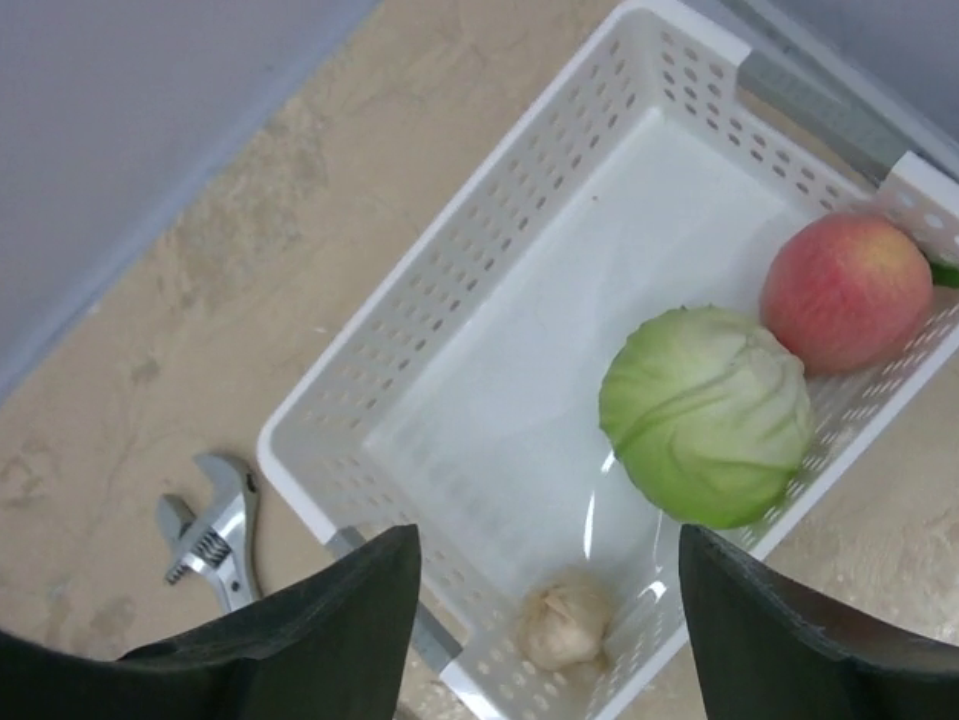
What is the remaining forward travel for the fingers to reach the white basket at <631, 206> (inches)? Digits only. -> 10
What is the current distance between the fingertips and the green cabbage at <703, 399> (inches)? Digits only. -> 5
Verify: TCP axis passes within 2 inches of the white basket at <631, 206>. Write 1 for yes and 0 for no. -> 0
